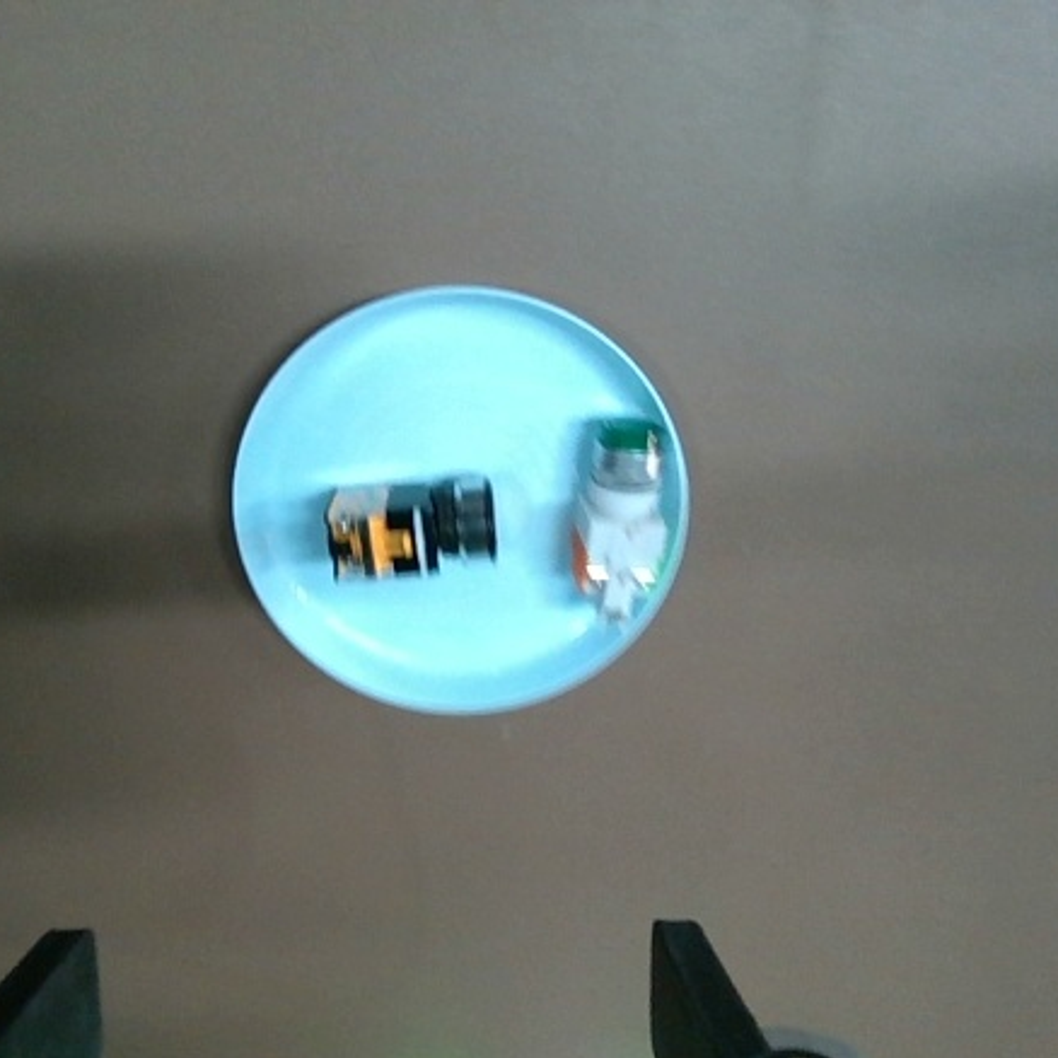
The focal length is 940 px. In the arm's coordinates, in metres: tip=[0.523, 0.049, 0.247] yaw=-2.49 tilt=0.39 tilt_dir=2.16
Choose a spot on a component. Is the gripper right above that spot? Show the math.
Component: at (392, 530)
Where the gripper would land: (428, 461)
Gap right in the picture ≈ -0.014 m
Gap up in the picture ≈ -0.017 m
Picture right, in the arm's axes = (cos(yaw), sin(yaw)) = (cos(-2.49), sin(-2.49)) = (-0.795, -0.606)
Picture up, in the arm's axes = (-sin(yaw), cos(yaw)) = (0.606, -0.795)
Move = gap right × picture right + gap up × picture up = -0.014 × (-0.795, -0.606) + (-0.017) × (0.606, -0.795) = (0.001, 0.022) m
New position = tip + move = (0.523, 0.049) + (0.001, 0.022) = (0.524, 0.071) m
Distance to move = √(0.001² + 0.022²) = 0.022 m
Lined up (within 0.02 m)? 0.022 ≥ 0.02, so no
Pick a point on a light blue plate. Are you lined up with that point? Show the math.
Light blue plate: at (445, 380)
Where the gripper would land: (428, 461)
Gap right in the picture ≈ 0.007 m
Gap up in the picture ≈ 0.034 m
Picture right, in the arm's axes = (cos(yaw), sin(yaw)) = (cos(-2.49), sin(-2.49)) = (-0.795, -0.606)
Picture up, in the arm's axes = (-sin(yaw), cos(yaw)) = (0.606, -0.795)
Move = gap right × picture right + gap up × picture up = 0.007 × (-0.795, -0.606) + 0.034 × (0.606, -0.795) = (0.015, -0.031) m
New position = tip + move = (0.523, 0.049) + (0.015, -0.031) = (0.538, 0.018) m
Distance to move = √(0.015² + (-0.031)²) = 0.034 m
Lined up (within 0.02 m)? 0.034 ≥ 0.02, so no
